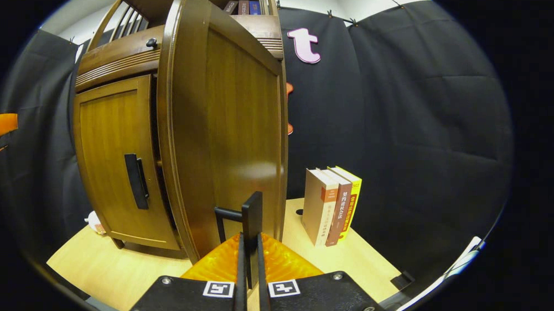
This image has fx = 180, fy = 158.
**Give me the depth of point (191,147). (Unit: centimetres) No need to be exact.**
I'd say 13 centimetres.

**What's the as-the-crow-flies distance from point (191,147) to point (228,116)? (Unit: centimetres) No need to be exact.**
approx 6 centimetres

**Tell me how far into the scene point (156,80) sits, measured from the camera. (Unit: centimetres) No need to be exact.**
The depth is 27 centimetres.

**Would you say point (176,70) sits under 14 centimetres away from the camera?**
yes

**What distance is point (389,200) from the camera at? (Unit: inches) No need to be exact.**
Approximately 32 inches.

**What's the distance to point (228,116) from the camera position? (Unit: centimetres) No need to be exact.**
Estimated at 18 centimetres.

